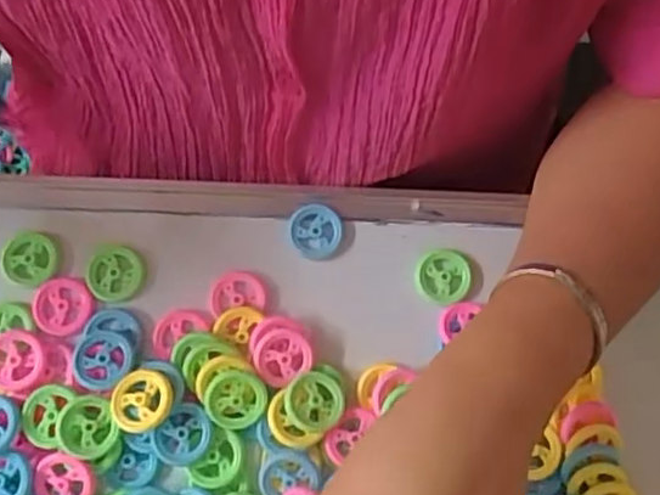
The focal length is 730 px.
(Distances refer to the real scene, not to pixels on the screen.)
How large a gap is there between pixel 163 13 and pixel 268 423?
7.80 inches

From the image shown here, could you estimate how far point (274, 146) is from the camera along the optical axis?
38.7 cm

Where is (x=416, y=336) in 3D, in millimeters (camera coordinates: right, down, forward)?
(46, 47, 385)

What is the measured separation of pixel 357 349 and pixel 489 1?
183 millimetres

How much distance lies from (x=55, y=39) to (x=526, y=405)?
291mm

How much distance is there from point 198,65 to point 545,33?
16.3cm

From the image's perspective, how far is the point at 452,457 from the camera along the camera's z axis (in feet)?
0.87

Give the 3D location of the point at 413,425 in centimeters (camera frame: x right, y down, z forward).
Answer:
(3.2, 6.7, 27.7)

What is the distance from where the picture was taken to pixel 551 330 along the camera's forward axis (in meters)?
0.29

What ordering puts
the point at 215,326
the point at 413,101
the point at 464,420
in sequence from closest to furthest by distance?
1. the point at 464,420
2. the point at 413,101
3. the point at 215,326

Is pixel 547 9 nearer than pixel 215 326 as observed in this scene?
Yes

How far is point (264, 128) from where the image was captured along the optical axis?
38.1 cm

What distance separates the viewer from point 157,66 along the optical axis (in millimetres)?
361

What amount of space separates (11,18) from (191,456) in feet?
0.78

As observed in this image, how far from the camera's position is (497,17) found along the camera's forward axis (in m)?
0.30

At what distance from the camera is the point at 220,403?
35.9 centimetres

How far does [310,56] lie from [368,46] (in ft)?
0.09

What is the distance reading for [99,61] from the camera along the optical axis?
0.38m

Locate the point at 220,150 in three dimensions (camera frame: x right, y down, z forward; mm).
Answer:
(-60, -53, 399)

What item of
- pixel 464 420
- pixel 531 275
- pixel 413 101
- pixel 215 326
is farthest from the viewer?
pixel 215 326

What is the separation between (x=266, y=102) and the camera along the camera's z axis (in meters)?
0.37

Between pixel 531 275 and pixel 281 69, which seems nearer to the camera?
pixel 531 275

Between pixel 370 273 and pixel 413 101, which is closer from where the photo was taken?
pixel 413 101
